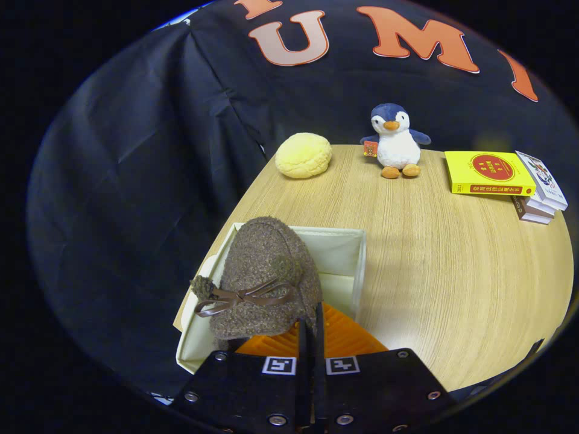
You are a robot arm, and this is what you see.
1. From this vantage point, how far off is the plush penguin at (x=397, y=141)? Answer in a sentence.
In camera coordinates, the plush penguin at (x=397, y=141) has a depth of 0.423 m.
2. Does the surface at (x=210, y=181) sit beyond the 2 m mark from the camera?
No
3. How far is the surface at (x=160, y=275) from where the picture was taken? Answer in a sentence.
From where the picture was taken, the surface at (x=160, y=275) is about 0.673 m away.
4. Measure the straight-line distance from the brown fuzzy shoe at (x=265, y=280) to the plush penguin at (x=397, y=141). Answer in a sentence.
The estimated distance from the plush penguin at (x=397, y=141) to the brown fuzzy shoe at (x=265, y=280) is 0.495 m.
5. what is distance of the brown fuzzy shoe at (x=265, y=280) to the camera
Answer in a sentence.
Measured from the camera, the brown fuzzy shoe at (x=265, y=280) is 0.134 m away.
